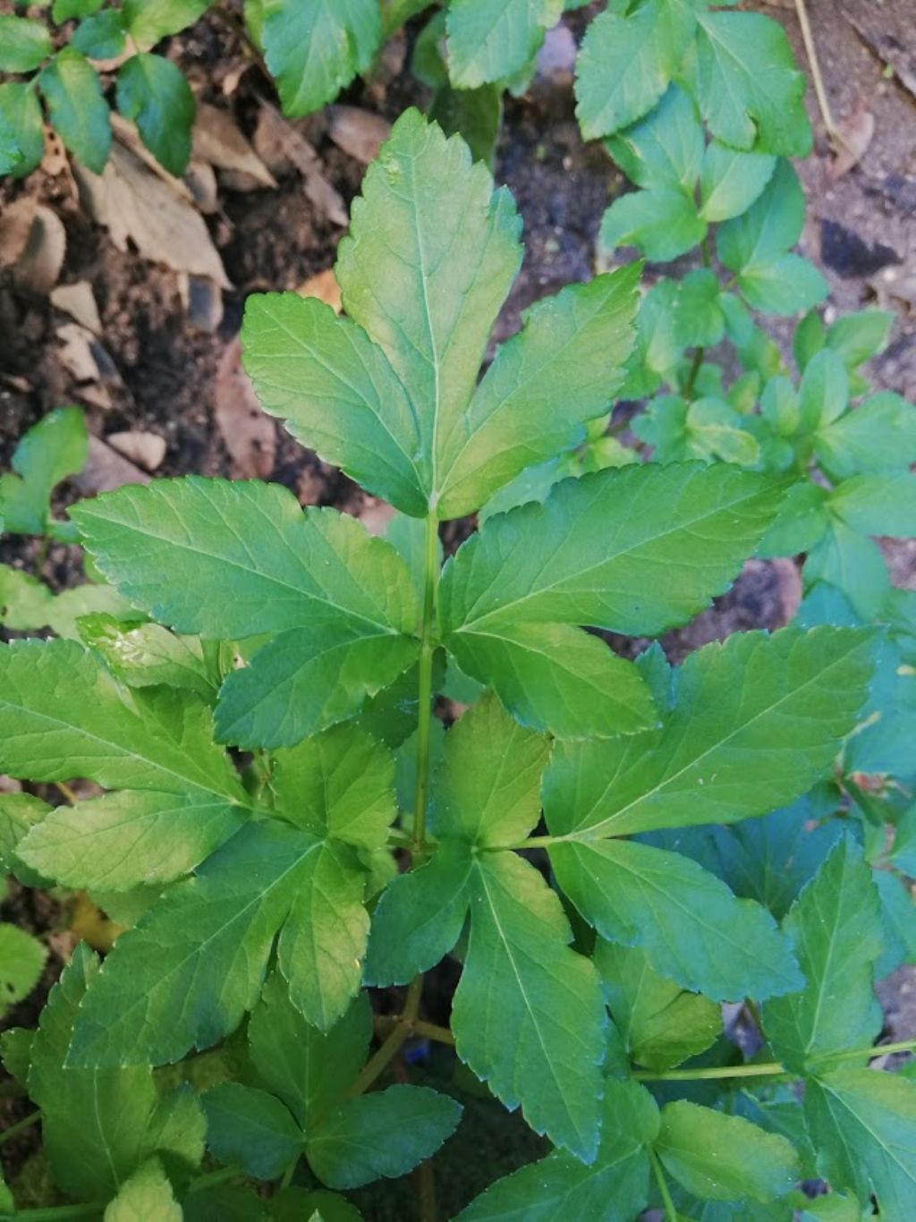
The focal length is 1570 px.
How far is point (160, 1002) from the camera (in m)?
0.275
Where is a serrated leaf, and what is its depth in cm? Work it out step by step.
Position in the image: (721, 736)
Edge pixels: (552, 827), (868, 658)
Apparent size = √((868 − 552)² + (827 − 658)²) = 358 px
Actual size ≈ 6.5 cm
Distance from the camera = focal length × actual size ÷ apparent size = 1570 × 6.5 ÷ 358 = 28.5 cm
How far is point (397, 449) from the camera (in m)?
0.283
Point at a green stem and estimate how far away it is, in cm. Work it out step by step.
Position in the image: (427, 684)
Edge pixels: (419, 853), (434, 513)
Apparent size = √((434 − 419)² + (853 − 513)²) = 340 px
Actual size ≈ 6.4 cm
Distance from the camera = focal length × actual size ÷ apparent size = 1570 × 6.4 ÷ 340 = 29.6 cm
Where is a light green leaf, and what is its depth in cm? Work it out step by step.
Position in the image: (440, 290)
Edge pixels: (411, 110), (473, 506)
Apparent size = √((473 − 411)² + (506 − 110)²) = 401 px
Actual size ≈ 7.1 cm
Distance from the camera = focal length × actual size ÷ apparent size = 1570 × 7.1 ÷ 401 = 27.8 cm
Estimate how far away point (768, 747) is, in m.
0.285
